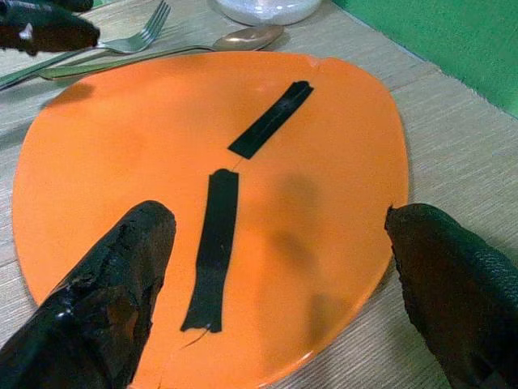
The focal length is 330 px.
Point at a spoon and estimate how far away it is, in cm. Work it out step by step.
Pixel: (251, 38)
Edges: (38, 74), (281, 33)
Span in the image = √((281 - 38)² + (74 - 33)²) = 246 px
Actual span ≈ 20.5 cm
Depth = focal length × actual span / span in the image = 330 × 20.5 / 246 = 27.5 cm
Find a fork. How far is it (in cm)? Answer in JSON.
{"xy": [130, 44], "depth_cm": 28.7}
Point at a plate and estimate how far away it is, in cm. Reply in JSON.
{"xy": [137, 133], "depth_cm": 22.1}
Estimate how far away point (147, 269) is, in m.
0.079
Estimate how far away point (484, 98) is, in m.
0.231
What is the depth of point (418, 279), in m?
0.083
